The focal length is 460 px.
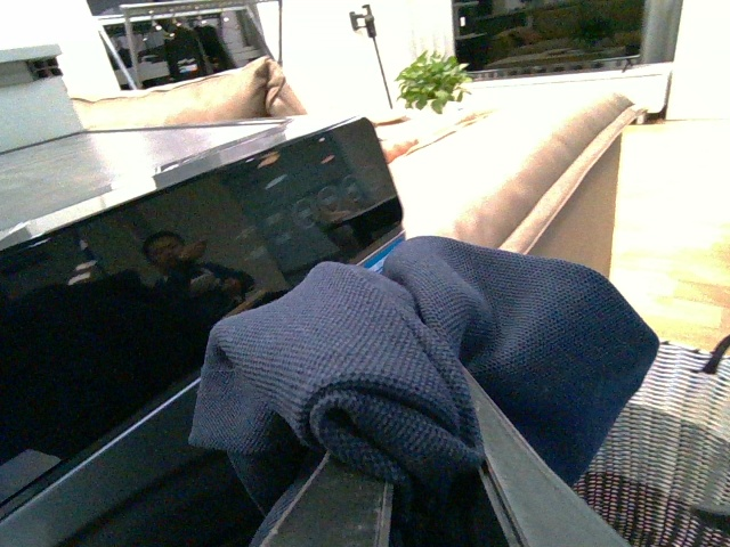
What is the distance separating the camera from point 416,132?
3.678ft

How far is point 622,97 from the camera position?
42.45 inches

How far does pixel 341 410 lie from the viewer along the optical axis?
6.1 cm

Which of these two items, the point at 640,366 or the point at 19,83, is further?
the point at 19,83

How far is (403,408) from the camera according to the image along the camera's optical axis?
2.38 inches

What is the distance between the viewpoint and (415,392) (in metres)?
0.060

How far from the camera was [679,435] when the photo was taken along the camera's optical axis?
0.691m

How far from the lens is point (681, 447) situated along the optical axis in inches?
27.26

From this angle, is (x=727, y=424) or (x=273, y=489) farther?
(x=727, y=424)

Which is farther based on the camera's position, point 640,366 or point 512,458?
point 640,366

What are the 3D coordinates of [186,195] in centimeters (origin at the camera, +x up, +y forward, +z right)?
(4.6, 24.4, -9.6)

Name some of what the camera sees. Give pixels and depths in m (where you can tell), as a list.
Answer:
- clothes [376, 365]: 0.062 m
- beige sofa [536, 160]: 0.774 m
- potted plant [432, 80]

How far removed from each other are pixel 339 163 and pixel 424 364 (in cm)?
29.6

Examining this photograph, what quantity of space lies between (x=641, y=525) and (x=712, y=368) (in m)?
0.361

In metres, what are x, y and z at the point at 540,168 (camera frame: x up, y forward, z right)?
(0.190, 0.767, 0.297)

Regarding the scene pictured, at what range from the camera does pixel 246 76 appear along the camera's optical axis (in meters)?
0.813

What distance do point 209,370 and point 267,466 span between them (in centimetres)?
2.2
